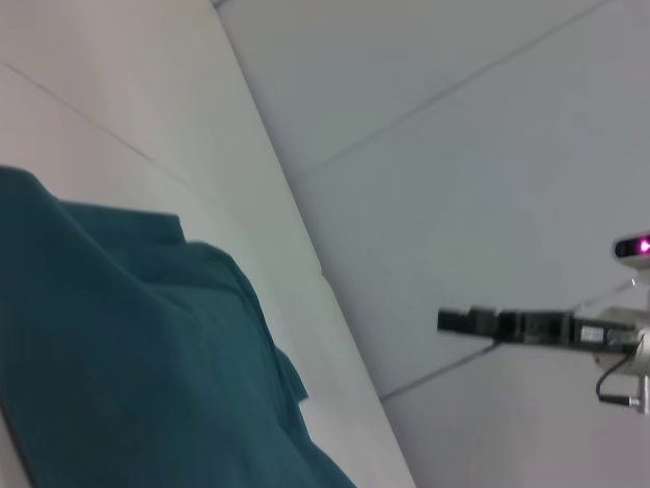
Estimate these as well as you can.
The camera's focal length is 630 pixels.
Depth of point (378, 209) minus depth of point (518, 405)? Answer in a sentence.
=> From the camera, point (378, 209) is more distant than point (518, 405) by 0.140 metres.
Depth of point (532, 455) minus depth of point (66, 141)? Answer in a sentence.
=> From the camera, point (532, 455) is more distant than point (66, 141) by 0.414 metres.
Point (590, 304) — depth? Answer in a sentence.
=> Seen from the camera, point (590, 304) lies at a depth of 0.877 metres.
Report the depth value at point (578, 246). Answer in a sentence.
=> The distance between the lens and point (578, 246) is 0.899 metres.
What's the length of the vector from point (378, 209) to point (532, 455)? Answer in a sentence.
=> Measured point to point, point (378, 209) and point (532, 455) are 0.422 metres apart.
